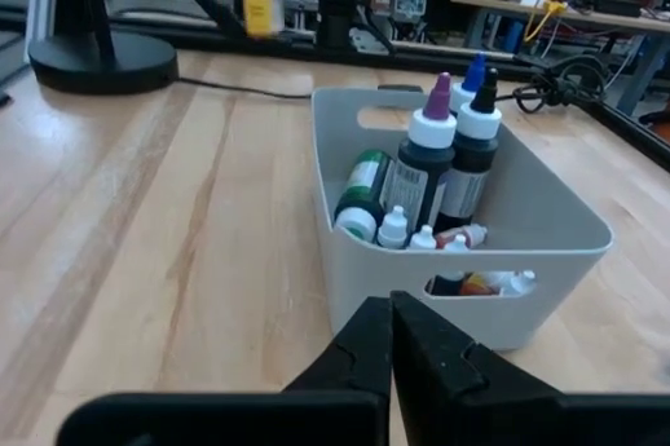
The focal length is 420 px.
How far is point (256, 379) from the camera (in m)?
0.21
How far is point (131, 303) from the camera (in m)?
0.24
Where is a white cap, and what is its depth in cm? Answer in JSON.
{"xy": [356, 220], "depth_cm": 27.1}
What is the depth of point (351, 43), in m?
0.64
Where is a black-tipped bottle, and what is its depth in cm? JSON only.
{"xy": [480, 115], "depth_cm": 26.2}
